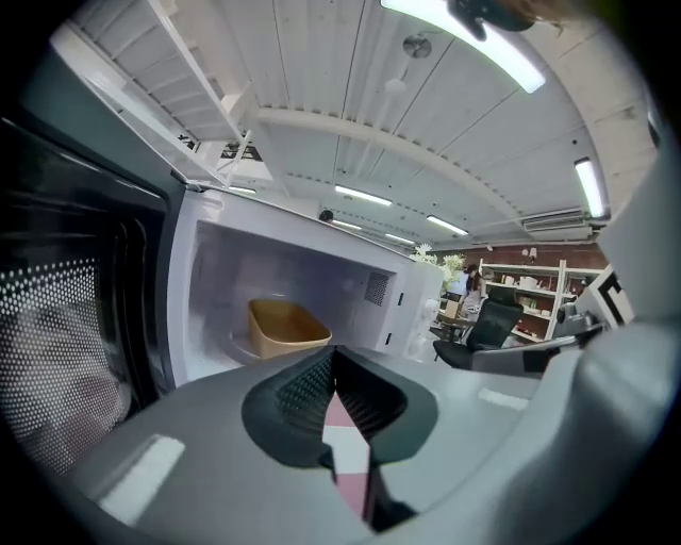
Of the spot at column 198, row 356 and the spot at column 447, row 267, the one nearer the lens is the spot at column 198, row 356.
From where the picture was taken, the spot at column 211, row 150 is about 1.16 m away.
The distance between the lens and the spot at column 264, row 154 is 2.54 m.
